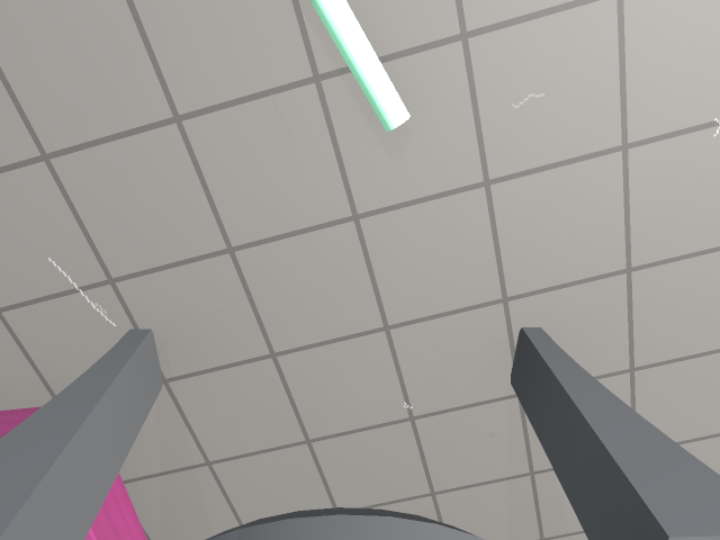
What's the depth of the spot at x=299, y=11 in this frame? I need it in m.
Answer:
Roughly 0.091 m from the viewpoint.
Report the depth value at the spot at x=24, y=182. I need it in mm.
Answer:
Around 103 mm.
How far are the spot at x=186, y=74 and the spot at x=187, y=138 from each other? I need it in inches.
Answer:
Roughly 0.5 in.
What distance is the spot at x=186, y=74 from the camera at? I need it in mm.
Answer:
About 95 mm.
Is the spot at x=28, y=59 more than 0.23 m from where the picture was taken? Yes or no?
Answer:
No.
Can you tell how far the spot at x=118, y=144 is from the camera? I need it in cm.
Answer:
Maybe 10.0 cm.
